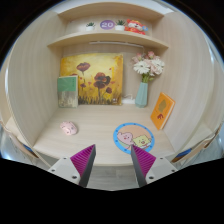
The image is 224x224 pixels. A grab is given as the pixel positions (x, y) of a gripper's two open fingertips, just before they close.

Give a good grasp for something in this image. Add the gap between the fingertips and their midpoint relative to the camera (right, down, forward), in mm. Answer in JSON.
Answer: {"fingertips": [[64, 134], [75, 125]], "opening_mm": 89, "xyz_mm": [-222, 97, 420]}

